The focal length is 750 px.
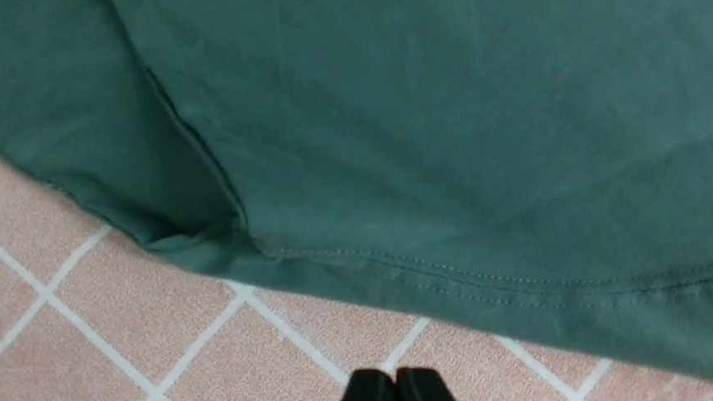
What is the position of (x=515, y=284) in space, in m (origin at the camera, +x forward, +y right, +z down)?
(0.219, 0.047, 0.025)

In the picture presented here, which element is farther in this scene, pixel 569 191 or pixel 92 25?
pixel 92 25

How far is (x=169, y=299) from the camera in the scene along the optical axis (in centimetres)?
23.8

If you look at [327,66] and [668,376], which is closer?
[668,376]

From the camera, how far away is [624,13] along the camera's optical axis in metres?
0.237

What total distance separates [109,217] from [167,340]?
0.043 metres

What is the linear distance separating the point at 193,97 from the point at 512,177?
0.335ft

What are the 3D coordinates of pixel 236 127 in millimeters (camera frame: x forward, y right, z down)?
(235, -37, -23)

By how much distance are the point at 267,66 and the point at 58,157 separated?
7.5 cm

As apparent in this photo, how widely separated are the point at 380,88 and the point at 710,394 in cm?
13.4

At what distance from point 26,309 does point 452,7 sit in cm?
16.8

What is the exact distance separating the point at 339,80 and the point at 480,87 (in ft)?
0.148

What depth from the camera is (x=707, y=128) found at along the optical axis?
22.5 centimetres

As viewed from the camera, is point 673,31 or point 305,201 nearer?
point 305,201

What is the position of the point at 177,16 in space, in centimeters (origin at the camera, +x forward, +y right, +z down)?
(25.5, -6.0, -6.1)

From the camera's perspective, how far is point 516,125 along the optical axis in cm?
23.3

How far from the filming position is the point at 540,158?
0.752ft

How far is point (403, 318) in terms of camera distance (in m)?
0.227

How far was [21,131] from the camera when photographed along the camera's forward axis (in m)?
0.254

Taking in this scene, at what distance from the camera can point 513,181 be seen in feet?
0.750

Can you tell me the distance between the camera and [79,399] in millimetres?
232
